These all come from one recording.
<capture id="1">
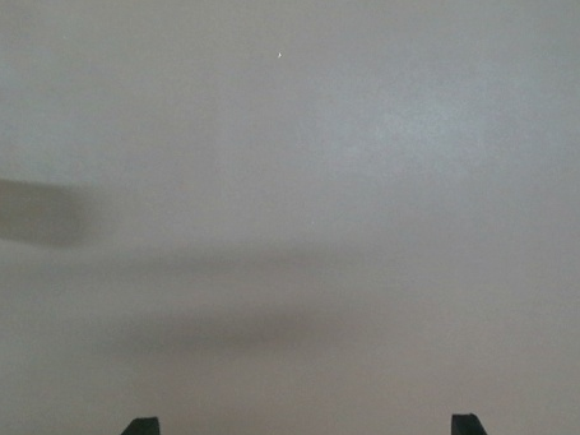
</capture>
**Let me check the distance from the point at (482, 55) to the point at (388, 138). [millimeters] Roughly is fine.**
153 millimetres

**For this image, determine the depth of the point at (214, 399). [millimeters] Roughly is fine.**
665 millimetres

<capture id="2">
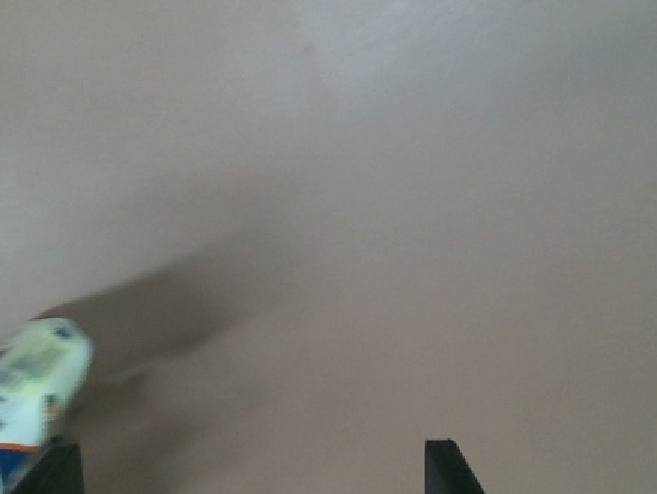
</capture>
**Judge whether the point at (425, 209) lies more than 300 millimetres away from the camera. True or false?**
True

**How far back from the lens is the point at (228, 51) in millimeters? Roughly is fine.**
482 millimetres

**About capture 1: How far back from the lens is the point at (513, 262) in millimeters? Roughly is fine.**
612 millimetres

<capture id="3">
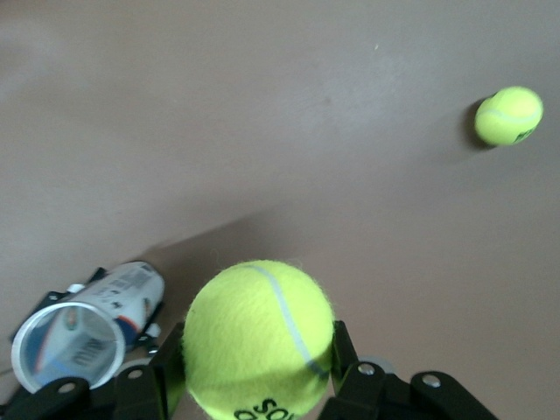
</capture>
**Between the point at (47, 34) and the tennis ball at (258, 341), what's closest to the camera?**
The tennis ball at (258, 341)

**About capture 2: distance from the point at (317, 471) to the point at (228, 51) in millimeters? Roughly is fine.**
405 millimetres

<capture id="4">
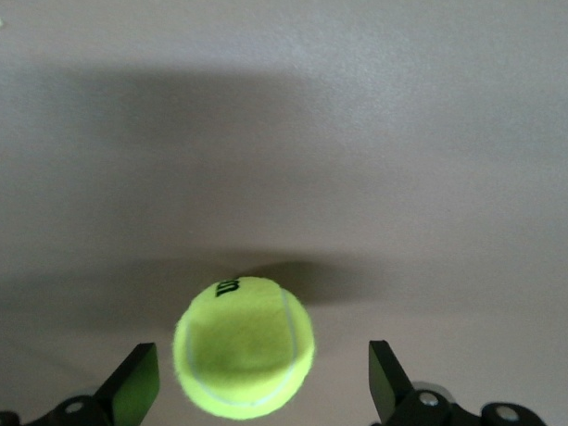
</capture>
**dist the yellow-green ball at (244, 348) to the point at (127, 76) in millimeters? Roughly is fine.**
134 millimetres

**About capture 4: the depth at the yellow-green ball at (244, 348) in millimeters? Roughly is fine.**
153 millimetres

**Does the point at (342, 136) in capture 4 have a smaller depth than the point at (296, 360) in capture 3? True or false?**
False

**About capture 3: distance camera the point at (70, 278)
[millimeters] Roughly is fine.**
459 millimetres

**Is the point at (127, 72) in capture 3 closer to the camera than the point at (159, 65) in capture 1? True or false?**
True

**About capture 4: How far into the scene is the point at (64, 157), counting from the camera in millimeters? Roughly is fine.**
176 millimetres

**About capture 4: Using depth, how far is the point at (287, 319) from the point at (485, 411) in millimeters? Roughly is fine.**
87 millimetres

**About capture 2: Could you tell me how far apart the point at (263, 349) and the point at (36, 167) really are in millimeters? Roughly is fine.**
260 millimetres

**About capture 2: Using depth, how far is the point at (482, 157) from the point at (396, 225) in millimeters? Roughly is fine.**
96 millimetres

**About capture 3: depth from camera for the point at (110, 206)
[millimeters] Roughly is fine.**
446 millimetres

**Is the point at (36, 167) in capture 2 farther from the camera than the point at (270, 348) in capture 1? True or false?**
False

